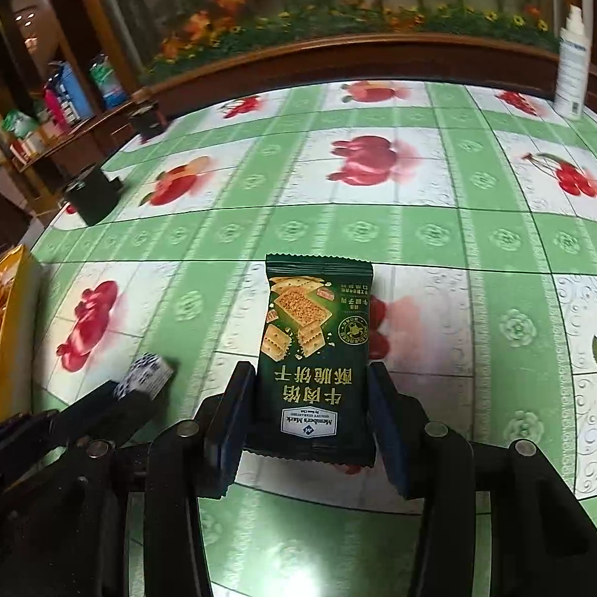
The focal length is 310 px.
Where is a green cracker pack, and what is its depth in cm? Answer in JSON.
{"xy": [313, 353], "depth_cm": 12.4}
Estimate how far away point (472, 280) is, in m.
0.167
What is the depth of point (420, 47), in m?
0.764
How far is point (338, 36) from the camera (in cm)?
82.1
